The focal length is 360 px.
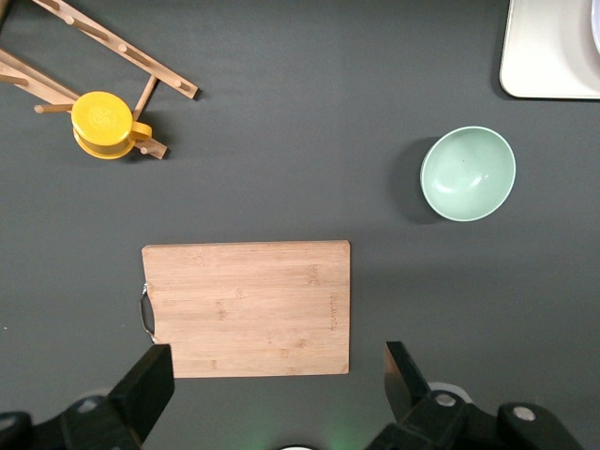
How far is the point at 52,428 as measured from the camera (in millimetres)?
102

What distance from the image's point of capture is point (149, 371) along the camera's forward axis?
12.8cm

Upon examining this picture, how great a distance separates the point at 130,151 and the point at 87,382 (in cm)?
42.1

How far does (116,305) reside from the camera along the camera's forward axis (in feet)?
1.999

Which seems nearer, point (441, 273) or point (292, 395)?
point (441, 273)

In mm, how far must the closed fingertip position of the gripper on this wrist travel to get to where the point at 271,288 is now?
431

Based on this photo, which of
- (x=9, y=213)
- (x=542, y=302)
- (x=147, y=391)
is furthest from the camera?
(x=542, y=302)

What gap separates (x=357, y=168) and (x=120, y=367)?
536mm

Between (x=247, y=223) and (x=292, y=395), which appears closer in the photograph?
(x=247, y=223)

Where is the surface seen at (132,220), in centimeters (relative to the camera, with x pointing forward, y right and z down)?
(57.6, -27.1, -1.3)

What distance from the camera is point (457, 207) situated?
1.801ft

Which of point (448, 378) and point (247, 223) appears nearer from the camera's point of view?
point (247, 223)

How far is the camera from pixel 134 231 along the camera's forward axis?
0.579 m

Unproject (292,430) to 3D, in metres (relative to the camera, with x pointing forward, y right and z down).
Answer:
(0.674, -0.018, 0.377)

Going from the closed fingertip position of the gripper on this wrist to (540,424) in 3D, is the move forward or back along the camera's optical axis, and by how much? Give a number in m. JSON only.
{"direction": "back", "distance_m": 0.072}

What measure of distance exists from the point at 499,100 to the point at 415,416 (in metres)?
0.569

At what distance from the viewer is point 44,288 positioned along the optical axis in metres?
0.600

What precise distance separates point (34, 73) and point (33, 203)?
195 mm

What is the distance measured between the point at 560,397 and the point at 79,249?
885 millimetres

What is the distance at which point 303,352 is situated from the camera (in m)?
0.622

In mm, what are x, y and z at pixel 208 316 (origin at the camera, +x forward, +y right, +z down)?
(603, -157, 145)

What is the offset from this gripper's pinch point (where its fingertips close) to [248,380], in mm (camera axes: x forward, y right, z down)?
(482, -86, 208)

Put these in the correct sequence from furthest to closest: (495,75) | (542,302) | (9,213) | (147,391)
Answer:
(542,302) → (9,213) → (495,75) → (147,391)

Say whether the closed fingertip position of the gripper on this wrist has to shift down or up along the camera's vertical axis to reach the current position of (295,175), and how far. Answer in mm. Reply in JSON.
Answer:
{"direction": "up", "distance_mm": 144}

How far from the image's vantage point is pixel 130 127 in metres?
0.453

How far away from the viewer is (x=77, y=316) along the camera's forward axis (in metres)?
0.613

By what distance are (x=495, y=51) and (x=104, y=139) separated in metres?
0.549
